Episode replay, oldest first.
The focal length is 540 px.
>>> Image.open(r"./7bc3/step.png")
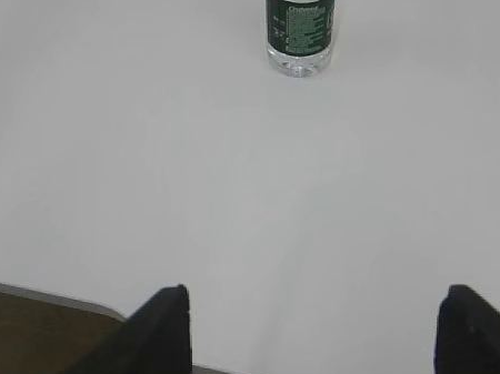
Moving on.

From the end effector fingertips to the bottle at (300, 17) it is 36 cm.
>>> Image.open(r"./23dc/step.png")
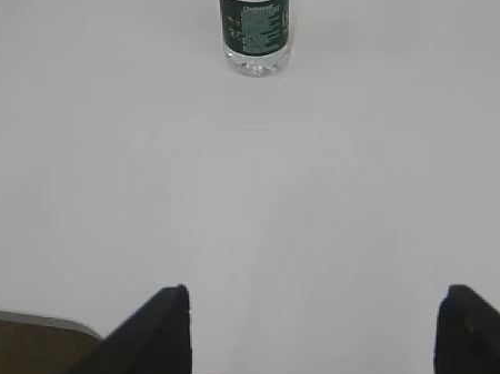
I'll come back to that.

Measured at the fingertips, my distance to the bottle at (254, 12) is 36 cm.
